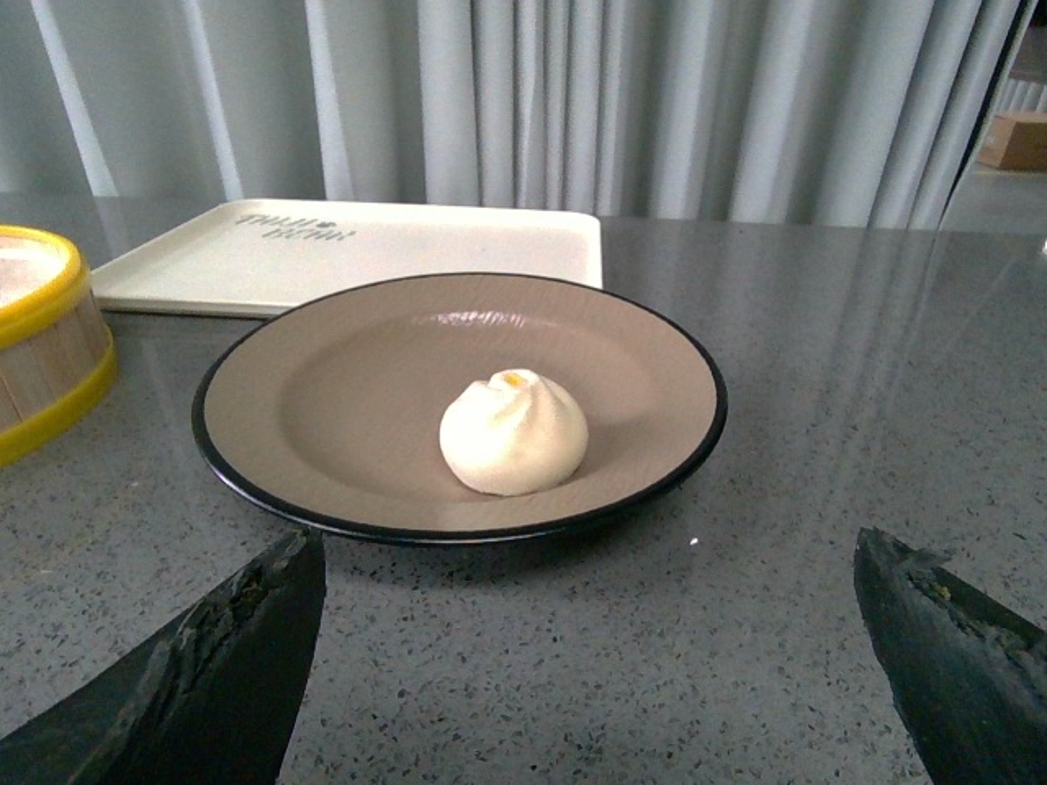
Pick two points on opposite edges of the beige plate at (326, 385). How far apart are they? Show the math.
Physical size ≈ 21.3 cm
Opposite edges: (192, 408), (727, 408)
Apparent size = 727 - 192 = 535 px
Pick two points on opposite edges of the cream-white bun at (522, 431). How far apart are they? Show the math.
Physical size ≈ 5.7 cm
Opposite edges: (443, 457), (583, 411)
Apparent size = sqrt((583 - 443)^2 + (457 - 411)^2) = 147 px
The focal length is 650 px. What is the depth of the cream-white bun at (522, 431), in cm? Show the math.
Distance = focal length * physical size / apparent size = 650 * 5.7 / 147 = 25.2 cm
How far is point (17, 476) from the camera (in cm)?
29.9
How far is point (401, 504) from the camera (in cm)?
22.1
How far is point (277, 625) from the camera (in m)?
0.084
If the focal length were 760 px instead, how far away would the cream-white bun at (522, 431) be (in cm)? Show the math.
Distance = focal length * physical size / apparent size = 760 * 5.7 / 147 = 29.5 cm
